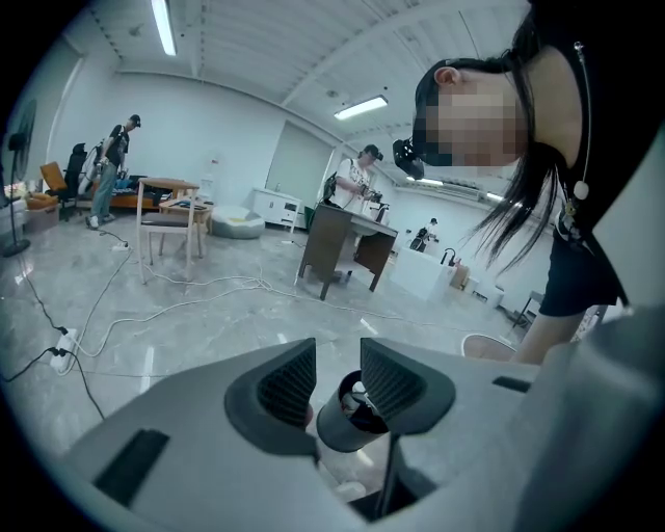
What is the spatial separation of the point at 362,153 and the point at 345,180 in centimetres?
42.0

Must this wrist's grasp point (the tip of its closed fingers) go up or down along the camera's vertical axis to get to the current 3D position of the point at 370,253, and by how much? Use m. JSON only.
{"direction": "up", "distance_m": 0.164}

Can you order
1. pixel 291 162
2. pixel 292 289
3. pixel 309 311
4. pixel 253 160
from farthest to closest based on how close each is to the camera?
pixel 291 162 > pixel 253 160 > pixel 292 289 > pixel 309 311

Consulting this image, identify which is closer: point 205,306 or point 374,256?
point 205,306

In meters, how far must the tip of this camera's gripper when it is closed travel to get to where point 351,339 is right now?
0.944

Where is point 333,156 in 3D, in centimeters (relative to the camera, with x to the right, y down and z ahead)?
(-4.3, -283.5, 372.2)

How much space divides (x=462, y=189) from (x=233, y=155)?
5.595 meters

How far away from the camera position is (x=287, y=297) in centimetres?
115.3

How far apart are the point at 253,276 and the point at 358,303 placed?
0.970m

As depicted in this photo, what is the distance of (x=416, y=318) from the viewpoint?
4.712ft

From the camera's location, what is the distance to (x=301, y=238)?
316.6 cm

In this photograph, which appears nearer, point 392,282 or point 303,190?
point 392,282

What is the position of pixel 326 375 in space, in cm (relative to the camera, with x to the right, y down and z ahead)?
(-3.7, 53.5, 64.6)

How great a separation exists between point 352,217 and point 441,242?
4.607 meters

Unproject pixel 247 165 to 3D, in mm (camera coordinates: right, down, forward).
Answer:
(-1743, -1948, 2626)

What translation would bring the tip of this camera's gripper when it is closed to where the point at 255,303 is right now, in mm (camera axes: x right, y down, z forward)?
(-534, 222, 846)

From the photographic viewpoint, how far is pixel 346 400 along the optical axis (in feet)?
1.299

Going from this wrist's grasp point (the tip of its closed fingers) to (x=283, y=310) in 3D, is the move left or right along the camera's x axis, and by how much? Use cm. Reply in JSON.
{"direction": "left", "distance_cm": 35.3}

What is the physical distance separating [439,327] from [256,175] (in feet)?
12.935

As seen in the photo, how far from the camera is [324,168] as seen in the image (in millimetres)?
3800

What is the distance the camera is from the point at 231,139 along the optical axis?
7.222 feet

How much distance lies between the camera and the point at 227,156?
2298 millimetres

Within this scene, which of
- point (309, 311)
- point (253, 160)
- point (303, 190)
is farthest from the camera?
point (303, 190)

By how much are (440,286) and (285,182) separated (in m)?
3.722

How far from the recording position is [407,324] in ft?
4.218

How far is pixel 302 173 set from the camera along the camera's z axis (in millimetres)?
3478
